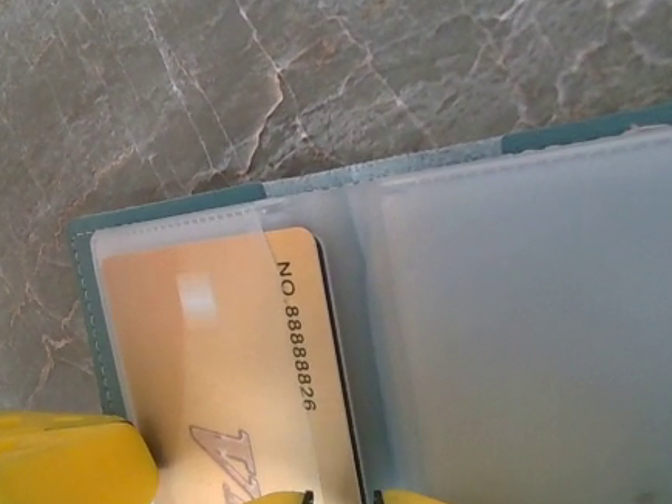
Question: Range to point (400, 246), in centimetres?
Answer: 8.7 cm

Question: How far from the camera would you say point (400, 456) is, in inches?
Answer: 3.6 in

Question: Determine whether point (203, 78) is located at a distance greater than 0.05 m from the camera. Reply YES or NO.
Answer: YES

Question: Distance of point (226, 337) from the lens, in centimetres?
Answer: 10.7 cm

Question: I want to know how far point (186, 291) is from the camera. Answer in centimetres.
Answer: 11.3 cm

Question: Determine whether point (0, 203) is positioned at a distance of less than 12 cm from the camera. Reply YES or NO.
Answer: NO

